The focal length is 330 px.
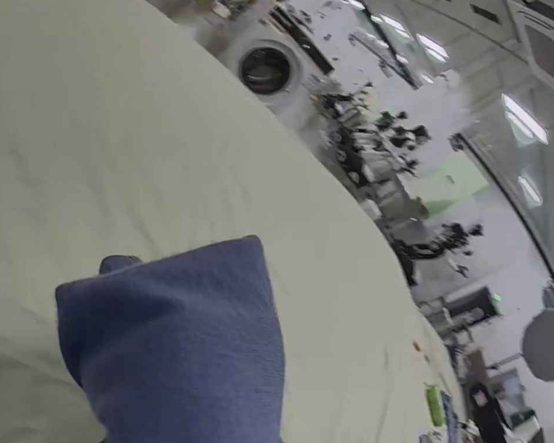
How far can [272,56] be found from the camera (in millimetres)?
2095

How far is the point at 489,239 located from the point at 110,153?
227.90 inches

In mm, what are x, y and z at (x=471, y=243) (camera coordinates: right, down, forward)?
(3114, 220, 4774)

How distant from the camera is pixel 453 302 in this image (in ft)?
34.114

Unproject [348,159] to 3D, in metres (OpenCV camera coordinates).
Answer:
(1.194, -1.025, 5.405)

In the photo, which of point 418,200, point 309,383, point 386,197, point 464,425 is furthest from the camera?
point 386,197

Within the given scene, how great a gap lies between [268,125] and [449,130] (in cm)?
787.9

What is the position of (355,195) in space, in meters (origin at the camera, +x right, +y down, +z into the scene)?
(1.276, -0.435, 5.368)

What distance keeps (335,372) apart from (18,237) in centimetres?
51.1

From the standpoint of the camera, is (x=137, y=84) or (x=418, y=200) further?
(x=418, y=200)

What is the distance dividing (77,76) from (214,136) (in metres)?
0.270

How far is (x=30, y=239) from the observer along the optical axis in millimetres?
202

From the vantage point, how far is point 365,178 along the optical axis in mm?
5557

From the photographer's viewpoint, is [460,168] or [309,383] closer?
[309,383]

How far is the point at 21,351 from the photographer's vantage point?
6.12 inches

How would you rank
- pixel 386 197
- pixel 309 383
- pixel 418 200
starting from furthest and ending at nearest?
pixel 386 197, pixel 418 200, pixel 309 383

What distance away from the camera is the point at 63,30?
0.378 m

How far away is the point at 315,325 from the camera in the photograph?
536 millimetres

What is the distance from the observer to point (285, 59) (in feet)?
6.881

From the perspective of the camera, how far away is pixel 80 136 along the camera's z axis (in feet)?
0.994

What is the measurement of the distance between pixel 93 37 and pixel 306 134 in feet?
15.059

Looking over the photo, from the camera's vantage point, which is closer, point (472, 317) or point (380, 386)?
point (380, 386)

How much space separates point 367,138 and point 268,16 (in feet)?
14.828
